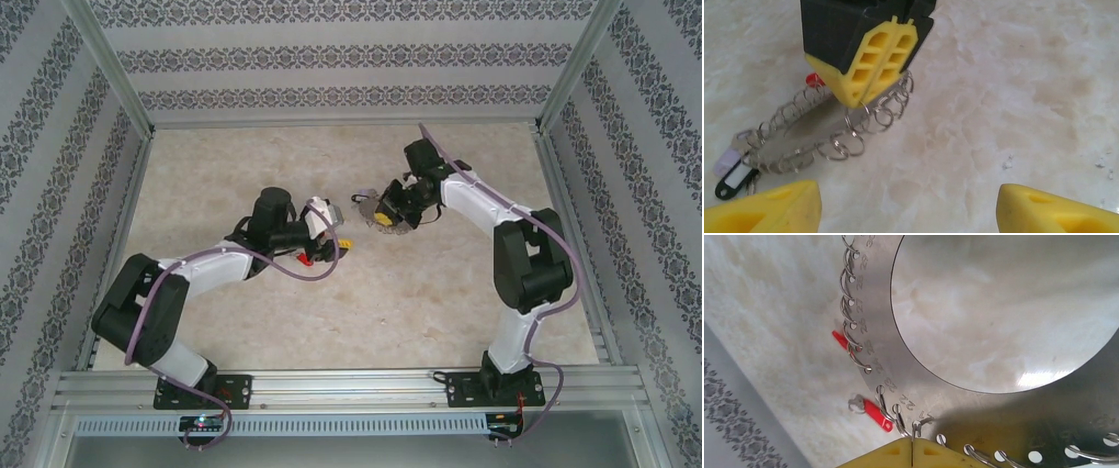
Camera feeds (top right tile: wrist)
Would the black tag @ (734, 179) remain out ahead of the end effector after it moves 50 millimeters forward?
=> Yes
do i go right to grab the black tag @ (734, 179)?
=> No
